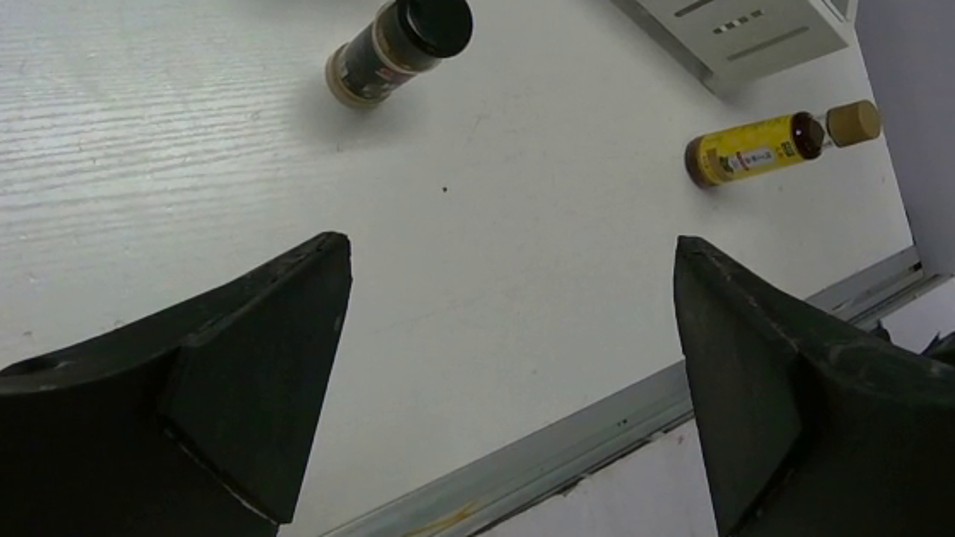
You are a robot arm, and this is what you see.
For the black cap located at (434, 11), what's the left/right correction for the gripper (millimetres)?
left by 44
Going 100 millimetres along the direction the fingers point: short of the black cap located at (434, 11) still? Return a boolean.
true
Where's the amber-yellow bottle located at (752, 149) relative to the claw, left or right?
right
How far does the hand have to reach forward to get level with the amber-yellow bottle located at (752, 149) (millimetres)? Digits only.
257
